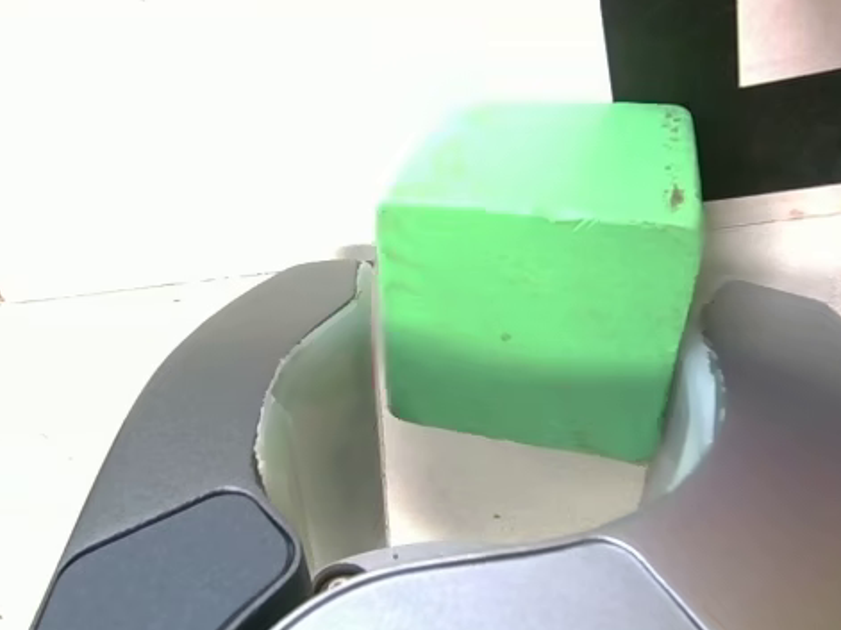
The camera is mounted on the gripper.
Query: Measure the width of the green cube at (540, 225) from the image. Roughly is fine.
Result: Approximately 4 cm.
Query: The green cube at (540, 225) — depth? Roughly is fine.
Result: Depth: 9 cm.
